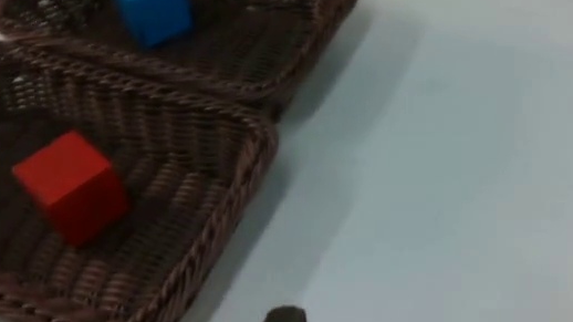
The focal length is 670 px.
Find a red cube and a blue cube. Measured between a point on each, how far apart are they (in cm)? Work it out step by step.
Red cube: pixel (70, 186), depth ≈ 44.1 cm
Blue cube: pixel (149, 1), depth ≈ 57.3 cm
Offset across the image ≈ 15.4 cm
Depth offset = 57.3 − 44.1 = 13.2 cm
Distance = √(offset across the image² + depth offset²) = √(15.4² + 13.2²) = 20.3 cm
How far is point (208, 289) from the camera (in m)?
0.45
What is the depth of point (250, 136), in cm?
46.3
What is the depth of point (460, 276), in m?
0.44
